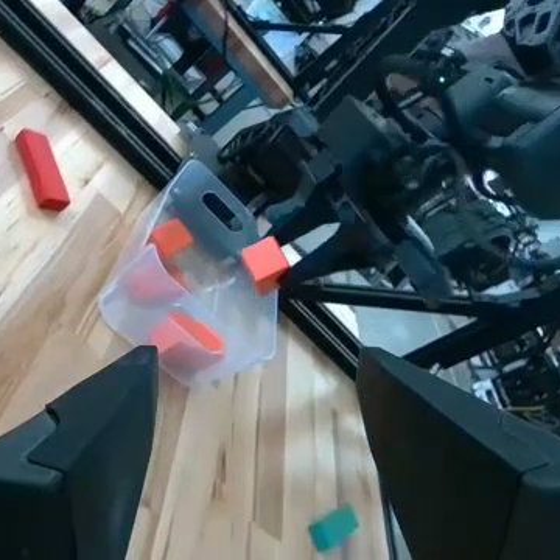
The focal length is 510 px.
Measured left/right from the fingertips, the small orange-coral block seen at (171,238) sits 5.9 cm to the left.
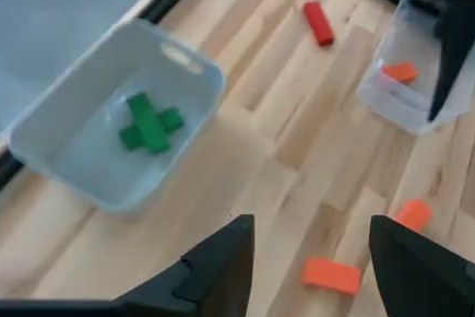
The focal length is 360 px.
Measured left/right from the fingertips, the orange block seen at (331,276) sits 3.9 cm to the right.
